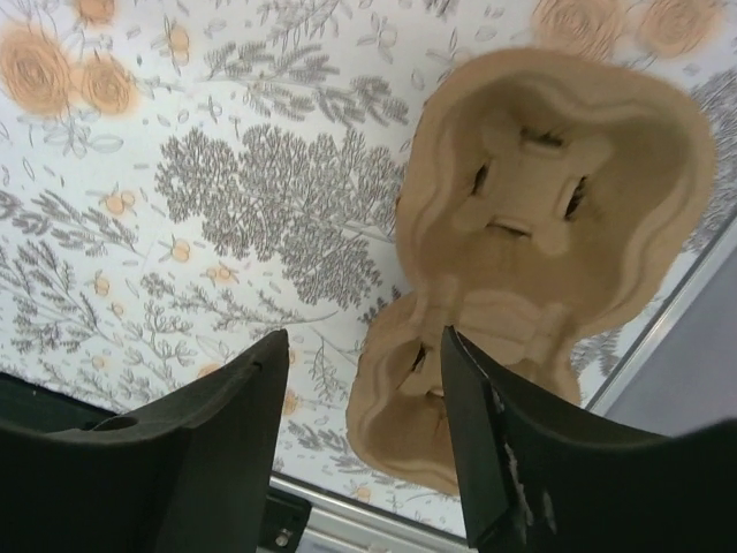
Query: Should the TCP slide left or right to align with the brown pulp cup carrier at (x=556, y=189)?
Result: Right
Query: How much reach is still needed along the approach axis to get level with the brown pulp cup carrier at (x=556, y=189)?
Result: 3.3 in
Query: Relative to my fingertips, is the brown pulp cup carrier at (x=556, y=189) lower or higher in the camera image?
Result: Higher
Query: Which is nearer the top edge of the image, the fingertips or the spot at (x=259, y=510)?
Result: The fingertips
